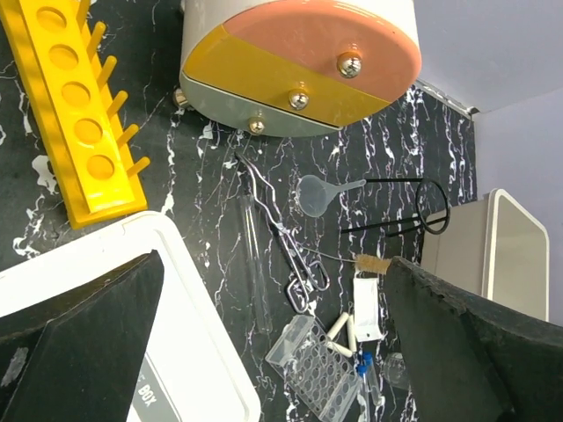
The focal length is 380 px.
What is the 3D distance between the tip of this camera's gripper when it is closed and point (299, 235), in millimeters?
402

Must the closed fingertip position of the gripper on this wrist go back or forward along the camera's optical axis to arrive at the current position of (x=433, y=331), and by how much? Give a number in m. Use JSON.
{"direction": "back", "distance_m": 0.045}

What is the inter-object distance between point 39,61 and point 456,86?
810 millimetres

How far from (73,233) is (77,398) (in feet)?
1.086

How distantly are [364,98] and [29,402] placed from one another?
407mm

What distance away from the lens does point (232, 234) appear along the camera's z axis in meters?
0.483

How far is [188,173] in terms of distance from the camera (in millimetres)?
460

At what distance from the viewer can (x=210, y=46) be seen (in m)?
0.325

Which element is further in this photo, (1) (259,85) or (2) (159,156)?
(2) (159,156)

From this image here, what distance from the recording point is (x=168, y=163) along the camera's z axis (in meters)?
0.446

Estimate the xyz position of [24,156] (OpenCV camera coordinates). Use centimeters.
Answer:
(-24.7, -5.2, 35.9)

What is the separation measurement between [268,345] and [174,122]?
30.5 cm

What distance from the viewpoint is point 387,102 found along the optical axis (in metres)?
0.427

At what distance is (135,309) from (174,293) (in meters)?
0.306

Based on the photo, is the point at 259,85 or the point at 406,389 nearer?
the point at 259,85

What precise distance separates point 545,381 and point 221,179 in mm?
446

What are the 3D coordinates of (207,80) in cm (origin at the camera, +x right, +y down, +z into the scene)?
(-7.3, -12.8, 37.3)

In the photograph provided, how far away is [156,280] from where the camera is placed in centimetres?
14.3

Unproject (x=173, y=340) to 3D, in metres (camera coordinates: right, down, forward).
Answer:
(-0.115, 0.139, 0.403)

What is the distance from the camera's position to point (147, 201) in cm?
42.4

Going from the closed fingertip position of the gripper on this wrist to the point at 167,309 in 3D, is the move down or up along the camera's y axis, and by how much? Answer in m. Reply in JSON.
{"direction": "down", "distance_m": 0.087}

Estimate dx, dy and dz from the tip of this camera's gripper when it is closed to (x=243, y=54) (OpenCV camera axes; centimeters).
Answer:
(-3.0, -15.7, 18.4)

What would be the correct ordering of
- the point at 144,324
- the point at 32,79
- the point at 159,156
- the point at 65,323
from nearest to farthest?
1. the point at 65,323
2. the point at 144,324
3. the point at 32,79
4. the point at 159,156

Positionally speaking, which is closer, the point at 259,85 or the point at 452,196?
the point at 259,85

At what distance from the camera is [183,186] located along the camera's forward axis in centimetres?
45.3

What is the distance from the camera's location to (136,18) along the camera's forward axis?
449 mm

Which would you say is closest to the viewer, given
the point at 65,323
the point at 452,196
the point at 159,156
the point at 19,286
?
the point at 65,323
